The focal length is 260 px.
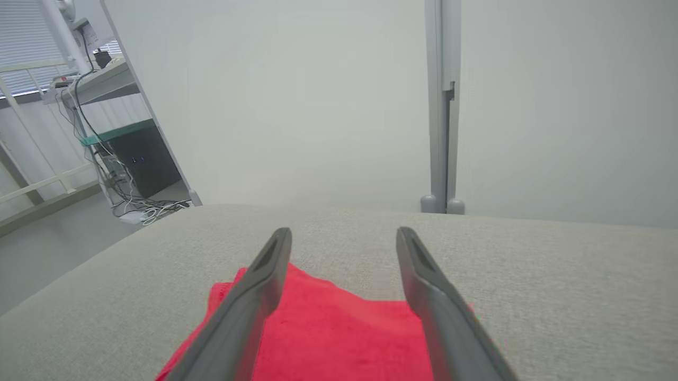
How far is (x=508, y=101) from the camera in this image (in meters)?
0.49

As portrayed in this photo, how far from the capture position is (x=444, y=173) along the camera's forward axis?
639mm

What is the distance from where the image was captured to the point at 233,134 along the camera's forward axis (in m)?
0.85

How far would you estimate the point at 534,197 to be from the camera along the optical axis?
548 mm

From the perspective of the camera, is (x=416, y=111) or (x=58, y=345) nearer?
(x=58, y=345)

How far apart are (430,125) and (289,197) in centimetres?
50.3

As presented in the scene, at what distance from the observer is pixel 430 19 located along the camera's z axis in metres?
0.49

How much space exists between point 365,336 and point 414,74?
0.55 m

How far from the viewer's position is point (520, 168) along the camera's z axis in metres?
0.53

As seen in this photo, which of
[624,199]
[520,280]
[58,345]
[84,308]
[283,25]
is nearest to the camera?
[520,280]

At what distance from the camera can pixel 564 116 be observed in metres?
0.46

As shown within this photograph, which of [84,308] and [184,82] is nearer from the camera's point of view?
[84,308]

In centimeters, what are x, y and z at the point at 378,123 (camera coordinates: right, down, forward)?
(9.9, -21.5, 63.5)

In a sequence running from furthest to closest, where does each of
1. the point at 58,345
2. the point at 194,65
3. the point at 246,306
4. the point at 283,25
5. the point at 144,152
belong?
the point at 144,152
the point at 194,65
the point at 283,25
the point at 58,345
the point at 246,306

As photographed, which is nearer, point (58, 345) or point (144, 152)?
point (58, 345)

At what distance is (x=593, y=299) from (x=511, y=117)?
0.41m

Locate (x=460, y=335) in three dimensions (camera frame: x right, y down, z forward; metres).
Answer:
(0.029, 0.030, 0.062)

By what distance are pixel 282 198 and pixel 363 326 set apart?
2.530ft

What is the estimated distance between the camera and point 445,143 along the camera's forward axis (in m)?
0.60

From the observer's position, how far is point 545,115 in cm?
47.0

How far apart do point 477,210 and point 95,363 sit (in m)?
0.70

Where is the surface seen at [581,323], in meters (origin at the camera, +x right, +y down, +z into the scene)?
(0.178, 0.081, 0.183)

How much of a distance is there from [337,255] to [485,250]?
16.2 cm
